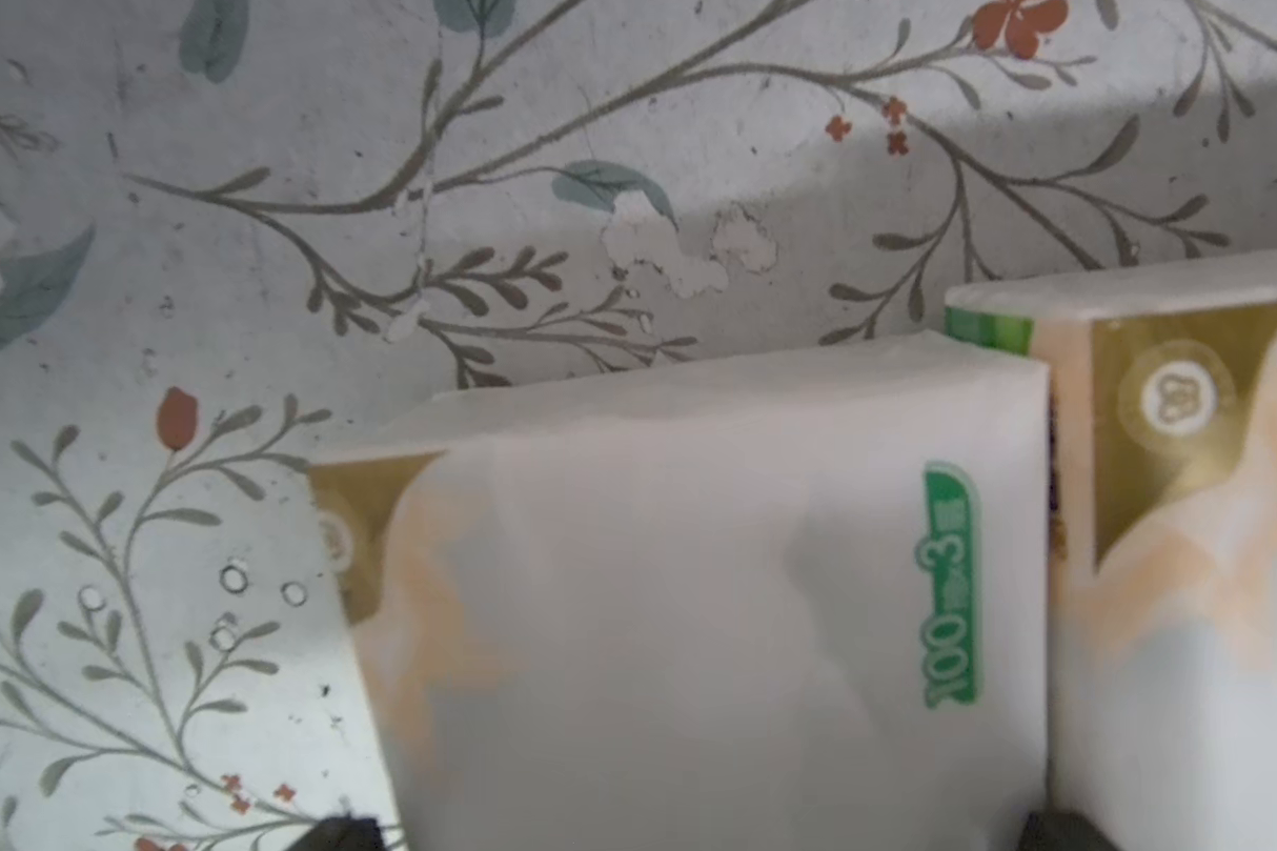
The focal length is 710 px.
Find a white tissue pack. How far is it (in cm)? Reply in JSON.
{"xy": [693, 584], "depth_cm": 8.0}
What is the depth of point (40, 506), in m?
0.134
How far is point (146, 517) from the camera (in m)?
0.135
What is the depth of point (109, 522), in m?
0.135
